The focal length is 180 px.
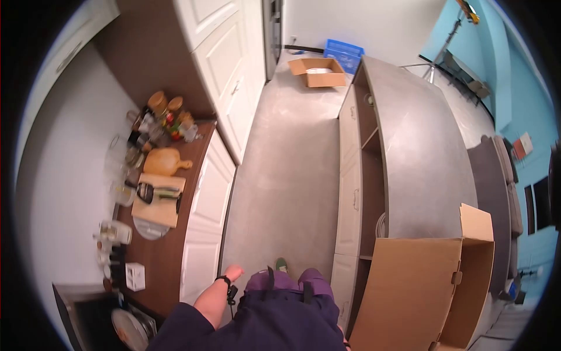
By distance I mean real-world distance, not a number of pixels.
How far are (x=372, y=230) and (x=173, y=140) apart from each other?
124.0 centimetres

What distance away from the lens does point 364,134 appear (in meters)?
1.199

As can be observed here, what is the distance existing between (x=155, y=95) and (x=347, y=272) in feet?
4.864

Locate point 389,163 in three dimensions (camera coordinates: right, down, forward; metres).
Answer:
(0.482, -0.102, 0.766)

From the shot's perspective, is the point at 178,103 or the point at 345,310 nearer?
the point at 178,103

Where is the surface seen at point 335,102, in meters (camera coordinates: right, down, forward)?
(0.557, -0.979, 1.951)

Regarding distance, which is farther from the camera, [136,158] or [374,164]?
[374,164]

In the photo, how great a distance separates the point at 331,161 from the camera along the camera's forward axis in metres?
1.789

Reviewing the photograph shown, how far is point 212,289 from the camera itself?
0.461 m

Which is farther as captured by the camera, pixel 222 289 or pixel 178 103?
pixel 178 103

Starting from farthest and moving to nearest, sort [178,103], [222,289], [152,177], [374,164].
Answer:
[374,164] → [152,177] → [178,103] → [222,289]

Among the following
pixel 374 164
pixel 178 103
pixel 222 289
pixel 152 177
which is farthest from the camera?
pixel 374 164

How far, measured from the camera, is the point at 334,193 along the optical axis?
1.679m

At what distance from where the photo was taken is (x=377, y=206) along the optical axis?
100.8 cm

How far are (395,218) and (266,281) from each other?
59.6 cm

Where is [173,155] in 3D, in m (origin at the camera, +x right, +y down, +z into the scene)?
(-0.610, -0.156, 0.795)

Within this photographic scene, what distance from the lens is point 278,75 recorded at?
2.113 metres

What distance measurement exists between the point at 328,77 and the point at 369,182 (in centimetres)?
159.6

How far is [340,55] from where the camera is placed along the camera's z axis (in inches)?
81.89

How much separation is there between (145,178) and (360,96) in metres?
1.642

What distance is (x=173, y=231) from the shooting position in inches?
27.78

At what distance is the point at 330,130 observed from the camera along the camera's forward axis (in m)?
1.862

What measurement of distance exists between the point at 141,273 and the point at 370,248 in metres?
1.252
